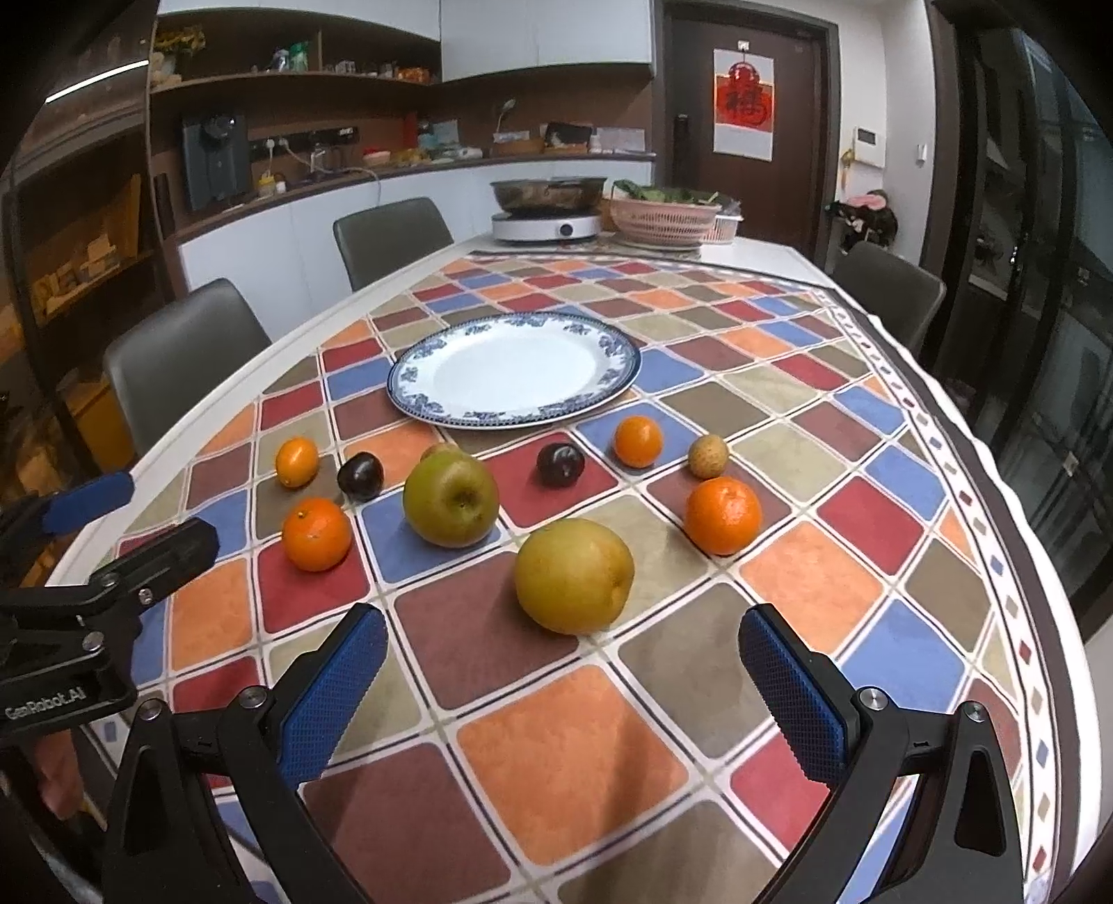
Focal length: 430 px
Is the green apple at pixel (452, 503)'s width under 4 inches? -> Yep.
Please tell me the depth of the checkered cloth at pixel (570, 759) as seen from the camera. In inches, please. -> 5.4
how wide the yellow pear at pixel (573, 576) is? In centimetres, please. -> 4.7
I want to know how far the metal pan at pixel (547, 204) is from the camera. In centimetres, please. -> 74.3
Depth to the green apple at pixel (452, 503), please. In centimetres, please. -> 19.5
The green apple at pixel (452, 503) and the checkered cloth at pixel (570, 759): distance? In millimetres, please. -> 123
